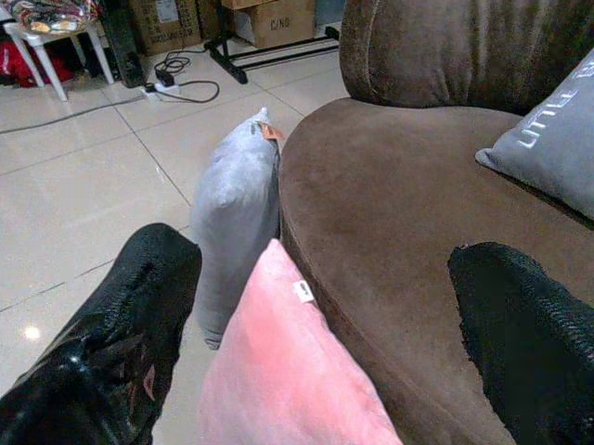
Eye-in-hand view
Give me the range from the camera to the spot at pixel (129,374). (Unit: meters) 0.063 m.
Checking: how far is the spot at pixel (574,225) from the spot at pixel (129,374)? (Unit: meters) 0.489 m.
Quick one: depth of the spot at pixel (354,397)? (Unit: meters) 0.347 m.
